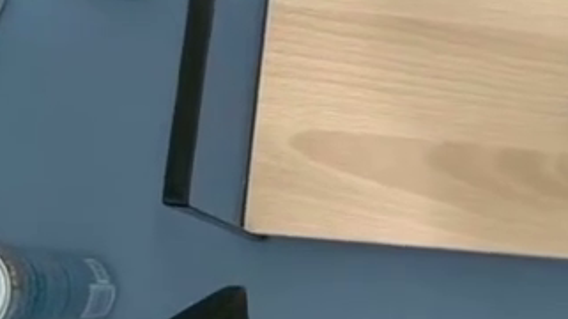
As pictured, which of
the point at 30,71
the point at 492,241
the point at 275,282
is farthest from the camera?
the point at 30,71

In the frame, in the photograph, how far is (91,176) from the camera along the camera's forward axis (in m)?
0.428

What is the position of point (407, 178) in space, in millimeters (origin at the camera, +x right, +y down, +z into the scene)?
(82, 12, 373)

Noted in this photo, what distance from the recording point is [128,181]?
0.425 m

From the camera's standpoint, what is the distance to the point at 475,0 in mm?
395

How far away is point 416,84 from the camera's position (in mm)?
386

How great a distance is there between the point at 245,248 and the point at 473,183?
16.3cm

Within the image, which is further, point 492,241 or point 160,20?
point 160,20

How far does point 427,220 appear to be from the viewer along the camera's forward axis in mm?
365

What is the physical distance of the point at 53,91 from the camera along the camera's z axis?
44.5cm

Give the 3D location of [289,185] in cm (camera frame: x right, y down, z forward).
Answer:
(0.5, 1.7, 37.7)

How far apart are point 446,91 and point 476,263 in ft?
0.402

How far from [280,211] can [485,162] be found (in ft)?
0.460

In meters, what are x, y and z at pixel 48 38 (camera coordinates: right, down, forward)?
(-0.164, -0.085, 0.454)

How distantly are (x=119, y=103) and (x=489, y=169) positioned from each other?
0.867ft

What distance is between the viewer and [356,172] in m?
0.376

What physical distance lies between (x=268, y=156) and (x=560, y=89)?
20.5 centimetres

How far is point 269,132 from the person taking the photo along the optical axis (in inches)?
15.17

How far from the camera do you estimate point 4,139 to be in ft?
1.439

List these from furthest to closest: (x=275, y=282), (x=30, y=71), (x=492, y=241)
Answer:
(x=30, y=71), (x=275, y=282), (x=492, y=241)

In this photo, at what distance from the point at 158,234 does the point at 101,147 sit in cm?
7.4

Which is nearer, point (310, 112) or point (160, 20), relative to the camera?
point (310, 112)

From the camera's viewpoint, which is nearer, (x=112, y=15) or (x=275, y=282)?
(x=275, y=282)
